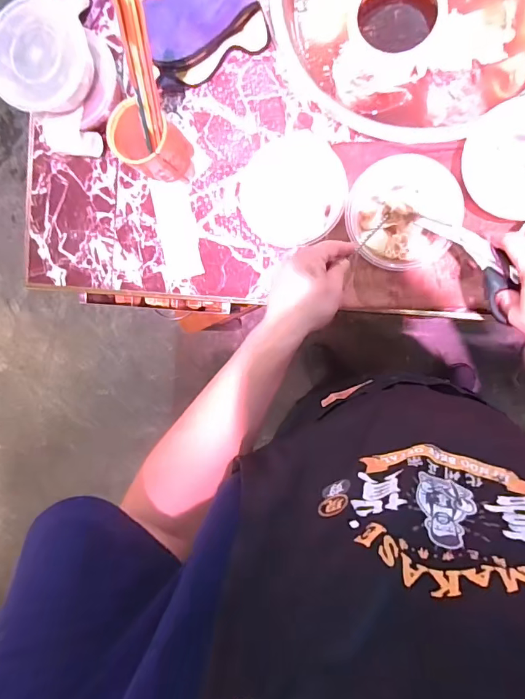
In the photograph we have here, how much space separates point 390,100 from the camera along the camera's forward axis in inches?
23.85

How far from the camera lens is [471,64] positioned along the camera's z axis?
0.58m

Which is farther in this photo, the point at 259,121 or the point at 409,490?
the point at 259,121

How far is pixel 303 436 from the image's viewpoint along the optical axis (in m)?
0.37

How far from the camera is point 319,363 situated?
4.468ft

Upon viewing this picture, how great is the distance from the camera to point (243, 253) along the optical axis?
0.64 metres

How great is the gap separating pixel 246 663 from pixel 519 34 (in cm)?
80.5

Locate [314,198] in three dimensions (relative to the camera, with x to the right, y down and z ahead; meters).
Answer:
(0.075, -0.218, 0.616)

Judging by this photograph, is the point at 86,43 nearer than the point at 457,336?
Yes

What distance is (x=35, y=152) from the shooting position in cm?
71.9

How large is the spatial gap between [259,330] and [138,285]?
0.33m

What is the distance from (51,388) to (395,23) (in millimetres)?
1532

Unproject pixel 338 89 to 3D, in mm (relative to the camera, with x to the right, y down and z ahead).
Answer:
(110, -375, 614)

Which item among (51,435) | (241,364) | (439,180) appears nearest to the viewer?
(241,364)

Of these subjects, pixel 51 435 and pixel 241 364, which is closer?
pixel 241 364

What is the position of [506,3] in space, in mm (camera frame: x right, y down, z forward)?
(339, -482, 580)

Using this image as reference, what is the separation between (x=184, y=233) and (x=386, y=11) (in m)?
0.42

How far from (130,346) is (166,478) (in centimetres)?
124.8

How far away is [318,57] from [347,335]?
0.83 m

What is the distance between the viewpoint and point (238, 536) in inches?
10.42

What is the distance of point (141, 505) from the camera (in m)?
0.39

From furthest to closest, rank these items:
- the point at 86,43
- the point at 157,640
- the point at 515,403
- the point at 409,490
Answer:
the point at 515,403 > the point at 86,43 > the point at 409,490 > the point at 157,640

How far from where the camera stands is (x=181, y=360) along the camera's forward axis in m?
1.51
